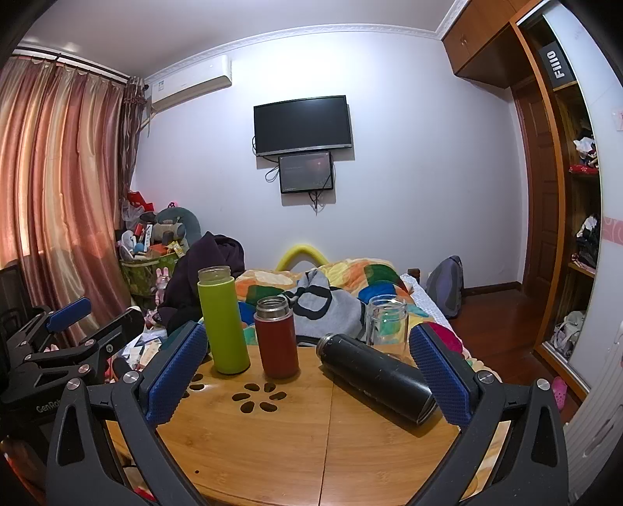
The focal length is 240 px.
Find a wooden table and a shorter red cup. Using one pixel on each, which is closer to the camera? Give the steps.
Wooden table: pixel (295, 447), depth ~ 21.3 cm
Shorter red cup: pixel (277, 338), depth ~ 33.9 cm
Compare the depths: 21.3 < 33.9
Answer: wooden table
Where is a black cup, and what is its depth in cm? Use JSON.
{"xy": [375, 377], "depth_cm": 26.7}
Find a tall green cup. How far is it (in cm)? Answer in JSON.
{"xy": [222, 320], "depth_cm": 35.4}
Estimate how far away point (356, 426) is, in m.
0.241
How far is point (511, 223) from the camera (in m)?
1.638
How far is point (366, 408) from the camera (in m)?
0.269
